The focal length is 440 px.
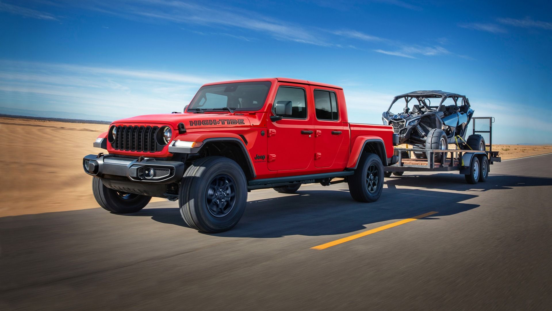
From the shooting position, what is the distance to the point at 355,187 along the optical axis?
861 centimetres

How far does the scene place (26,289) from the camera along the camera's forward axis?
3598 mm

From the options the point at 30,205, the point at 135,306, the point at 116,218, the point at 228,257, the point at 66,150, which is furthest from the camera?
the point at 66,150

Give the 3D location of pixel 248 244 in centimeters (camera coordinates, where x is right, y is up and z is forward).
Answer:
(-33, -107, 526)

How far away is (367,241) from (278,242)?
1106 mm

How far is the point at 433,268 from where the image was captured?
4355 millimetres

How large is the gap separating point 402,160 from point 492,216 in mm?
4934

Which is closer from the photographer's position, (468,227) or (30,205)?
(468,227)

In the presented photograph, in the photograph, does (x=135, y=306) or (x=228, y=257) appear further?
(x=228, y=257)

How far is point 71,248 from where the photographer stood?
16.3ft

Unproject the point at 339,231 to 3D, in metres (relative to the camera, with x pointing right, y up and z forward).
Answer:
(0.88, -1.05, 6.08)

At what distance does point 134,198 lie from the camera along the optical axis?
724 centimetres

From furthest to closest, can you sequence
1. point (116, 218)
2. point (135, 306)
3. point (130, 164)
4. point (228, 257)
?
1. point (116, 218)
2. point (130, 164)
3. point (228, 257)
4. point (135, 306)

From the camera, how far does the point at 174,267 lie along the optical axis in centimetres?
428

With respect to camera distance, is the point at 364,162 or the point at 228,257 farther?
the point at 364,162

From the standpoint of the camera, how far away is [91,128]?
62.2m

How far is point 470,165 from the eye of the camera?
12.8m

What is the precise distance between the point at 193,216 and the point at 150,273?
1468 mm

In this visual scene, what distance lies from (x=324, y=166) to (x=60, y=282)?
16.2 feet

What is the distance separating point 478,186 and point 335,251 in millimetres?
9087

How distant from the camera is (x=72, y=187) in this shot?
1091 cm

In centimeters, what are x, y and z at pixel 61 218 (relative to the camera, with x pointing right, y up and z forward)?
(-326, -97, 668)

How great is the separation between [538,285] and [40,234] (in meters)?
5.57
